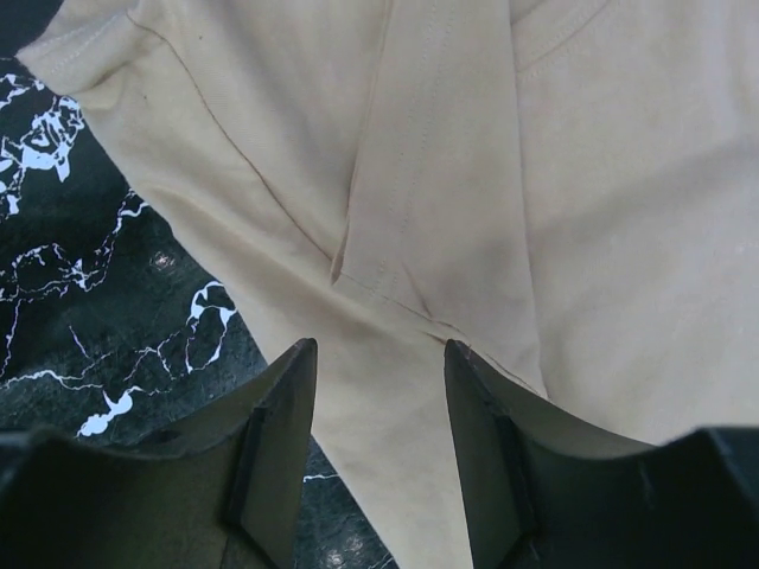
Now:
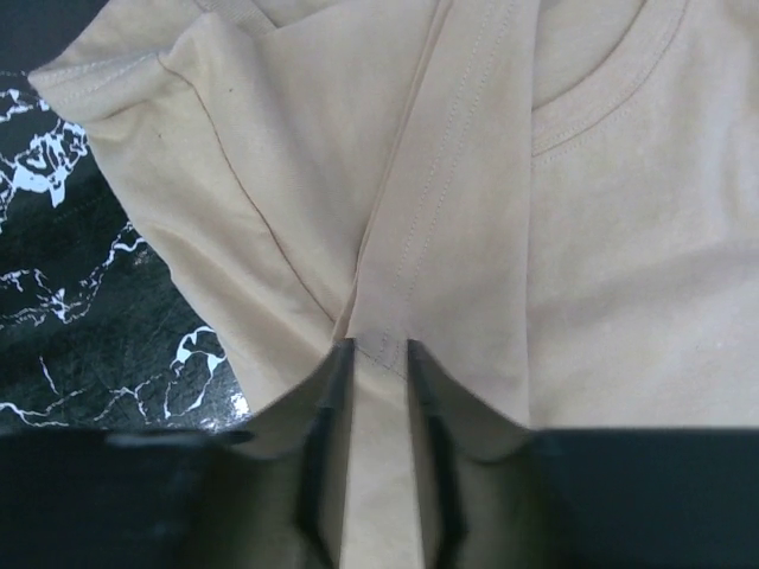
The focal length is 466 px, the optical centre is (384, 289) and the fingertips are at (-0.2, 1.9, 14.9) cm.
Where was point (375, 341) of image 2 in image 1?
[372, 274]
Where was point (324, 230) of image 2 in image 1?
[312, 170]
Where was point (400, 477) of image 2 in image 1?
[418, 410]
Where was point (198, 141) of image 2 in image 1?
[181, 97]
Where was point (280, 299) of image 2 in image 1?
[277, 243]
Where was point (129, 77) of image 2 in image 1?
[105, 39]
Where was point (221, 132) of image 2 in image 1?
[200, 84]
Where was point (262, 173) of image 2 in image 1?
[245, 121]
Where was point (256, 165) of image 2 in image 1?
[238, 113]
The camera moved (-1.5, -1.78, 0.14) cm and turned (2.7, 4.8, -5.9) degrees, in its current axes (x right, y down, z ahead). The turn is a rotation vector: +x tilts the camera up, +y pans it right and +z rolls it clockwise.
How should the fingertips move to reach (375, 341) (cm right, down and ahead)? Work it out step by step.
Match in image 1: (372, 274)
Lens distortion: small
With the camera's turn undone = (372, 274) rotated by (-2.7, -4.8, 5.9) degrees = (333, 293)
Disparity in y = 293 - 341 = -48 px
Pixels from centre = 293 - 289 = 4 px
Depth = (focal length * move down - pixels from centre * move ahead) / disparity = (466 * (-1.78) - 4 * 0.14) / (-48) = (-829.48 - 0.56) / (-48) = -830.04 / (-48) = 17.3 cm
Right of the camera = (x - centre x) * depth / focal length = (375 - 384) * 17.3 / 466 = -0.3 cm
Down from the camera = (y - centre y) * depth / focal length = (341 - 289) * 17.3 / 466 = 1.9 cm
Offset = (right, down, depth) - fingertips = (-0.3, 1.9, 17.3) - (-0.2, 1.9, 14.9) = (-0.1, 0.0, 2.4) cm
Between the fingers? no
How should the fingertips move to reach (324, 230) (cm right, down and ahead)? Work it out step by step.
Match in image 1: (312, 170)
Lens distortion: small
With the camera's turn undone = (312, 170) rotated by (-2.7, -4.8, 5.9) degrees = (284, 183)
Disparity in y = 183 - 230 = -47 px
Pixels from centre = 183 - 289 = -106 px
Depth = (focal length * move down - pixels from centre * move ahead) / disparity = (466 * (-1.78) - (-106) * 0.14) / (-47) = (-829.48 - (-14.84)) / (-47) = -814.64 / (-47) = 17.3 cm
Right of the camera = (x - centre x) * depth / focal length = (324 - 384) * 17.3 / 466 = -2.2 cm
Down from the camera = (y - centre y) * depth / focal length = (230 - 289) * 17.3 / 466 = -2.2 cm
Offset = (right, down, depth) - fingertips = (-2.2, -2.2, 17.3) - (-0.2, 1.9, 14.9) = (-2.0, -4.1, 2.4) cm
Between the fingers? no
